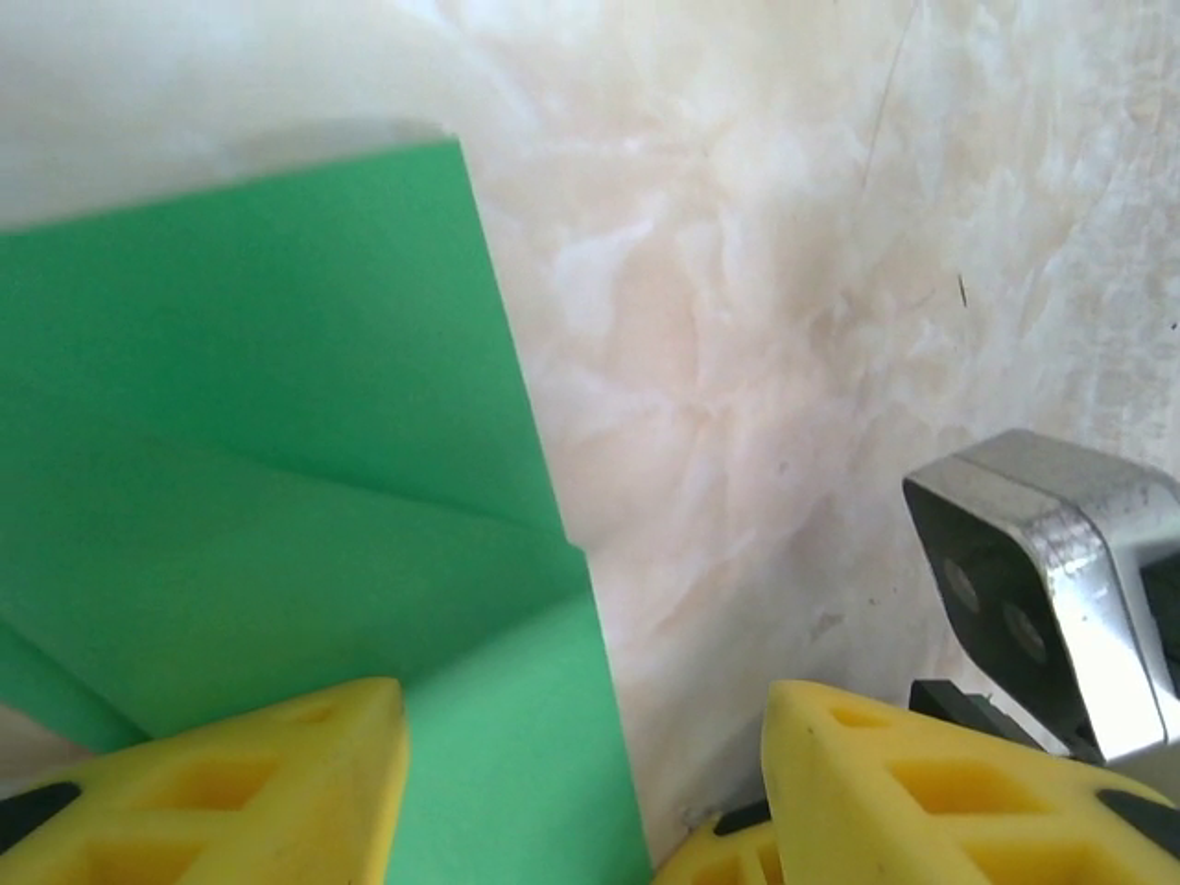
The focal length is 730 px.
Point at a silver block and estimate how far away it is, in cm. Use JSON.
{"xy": [1042, 590], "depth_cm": 9.2}
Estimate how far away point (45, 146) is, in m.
0.064
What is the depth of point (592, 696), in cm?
12.0
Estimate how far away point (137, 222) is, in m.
0.069
